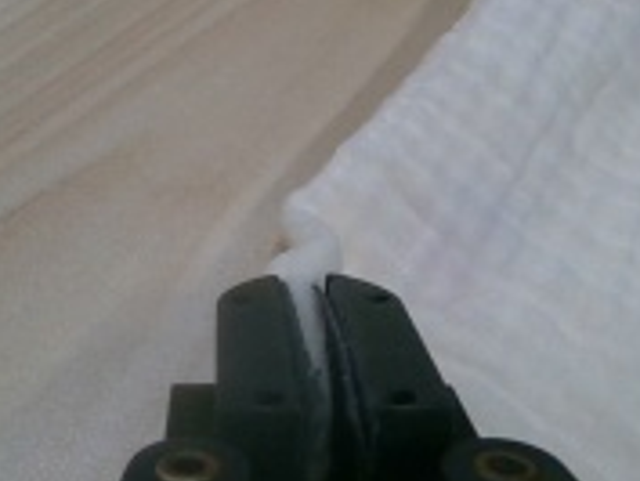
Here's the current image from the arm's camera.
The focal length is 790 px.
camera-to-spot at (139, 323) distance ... 12 centimetres
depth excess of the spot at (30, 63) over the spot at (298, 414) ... 6 centimetres
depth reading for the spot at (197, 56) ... 15 centimetres
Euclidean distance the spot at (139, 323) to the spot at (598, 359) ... 6 centimetres
